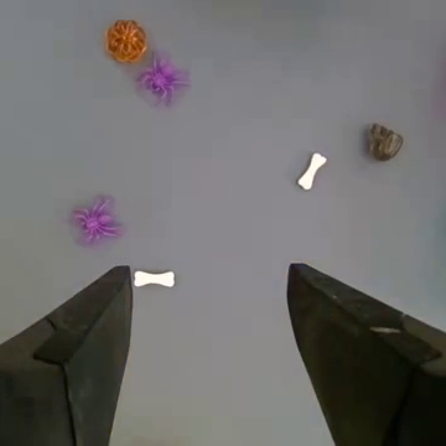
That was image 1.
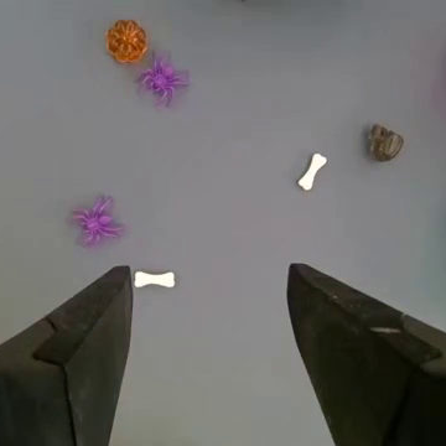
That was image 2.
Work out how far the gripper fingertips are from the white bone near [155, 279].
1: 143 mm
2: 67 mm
1
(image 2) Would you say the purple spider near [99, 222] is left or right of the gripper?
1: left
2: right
1
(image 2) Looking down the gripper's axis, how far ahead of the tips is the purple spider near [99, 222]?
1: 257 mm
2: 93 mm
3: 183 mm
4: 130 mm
4
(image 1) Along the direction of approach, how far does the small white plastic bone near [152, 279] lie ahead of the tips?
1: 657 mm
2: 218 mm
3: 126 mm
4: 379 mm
3
